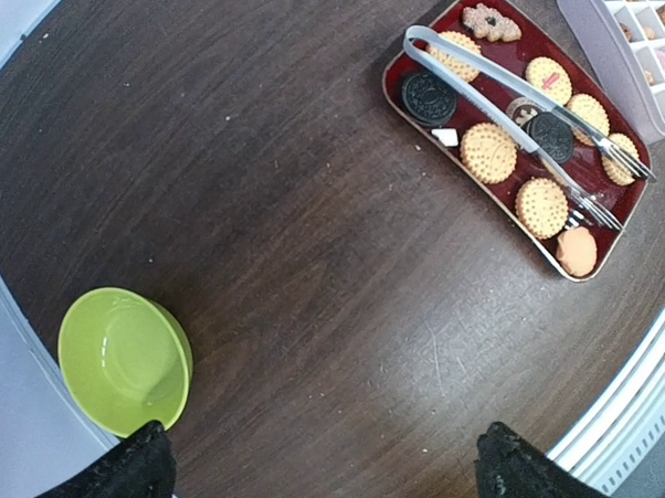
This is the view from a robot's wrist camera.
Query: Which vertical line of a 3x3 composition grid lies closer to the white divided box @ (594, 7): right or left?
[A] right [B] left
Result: [A]
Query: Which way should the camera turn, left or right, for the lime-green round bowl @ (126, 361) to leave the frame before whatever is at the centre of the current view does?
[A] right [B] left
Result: [A]
